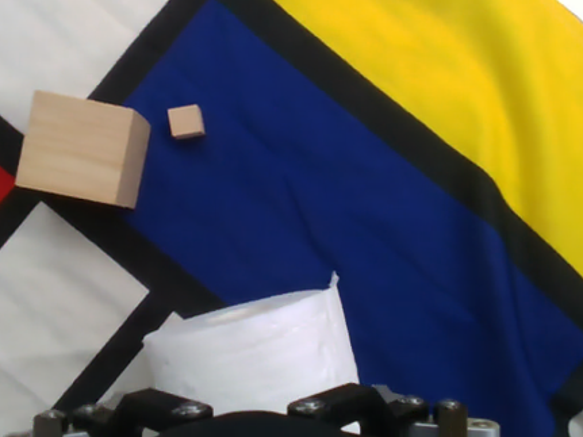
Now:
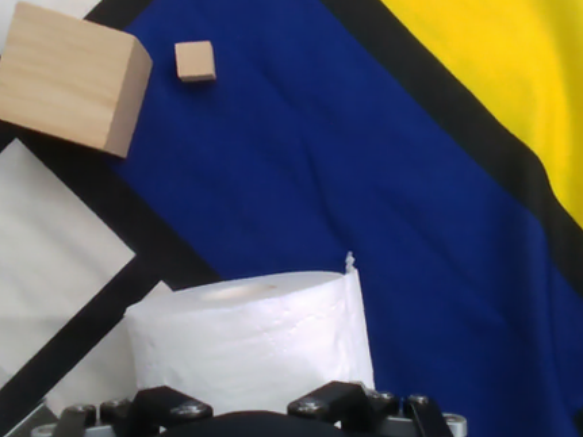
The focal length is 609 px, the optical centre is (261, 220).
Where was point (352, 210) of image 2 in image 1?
[332, 235]
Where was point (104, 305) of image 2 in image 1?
[126, 336]
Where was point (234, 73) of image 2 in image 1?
[221, 129]
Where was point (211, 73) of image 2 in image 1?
[201, 131]
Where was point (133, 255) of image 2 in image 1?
[147, 291]
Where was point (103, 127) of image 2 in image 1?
[113, 186]
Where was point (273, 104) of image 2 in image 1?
[256, 151]
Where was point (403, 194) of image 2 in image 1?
[375, 216]
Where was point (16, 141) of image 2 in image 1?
[41, 204]
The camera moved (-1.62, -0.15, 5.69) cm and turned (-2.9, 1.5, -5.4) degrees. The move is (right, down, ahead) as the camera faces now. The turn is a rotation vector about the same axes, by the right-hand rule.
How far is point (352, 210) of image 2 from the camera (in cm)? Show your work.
Same point in image 1: (332, 235)
Lens distortion: small
Without the rotation = (332, 235) rotated by (2.9, -1.5, 5.4) degrees = (316, 210)
Shift in x = 316 - 352 = -36 px
Pixels from centre = 316 - 261 = 55 px
Depth = (focal length · move right - pixels from centre · move ahead) / shift = (609 · (-1.62) - 55 · 5.69) / (-36) = (-986.58 - 312.95) / (-36) = -1299.53 / (-36) = 36.1 cm
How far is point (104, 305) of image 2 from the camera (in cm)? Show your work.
Same point in image 1: (126, 336)
Lens distortion: small
Without the rotation = (126, 336) rotated by (2.9, -1.5, 5.4) degrees = (101, 291)
Shift in y = 291 - 305 = -14 px
Pixels from centre = 291 - 220 = 71 px
Depth = (focal length · move down - pixels from centre · move ahead) / shift = (609 · (-0.15) - 71 · 5.69) / (-14) = (-91.35 - 403.99) / (-14) = -495.34 / (-14) = 35.4 cm
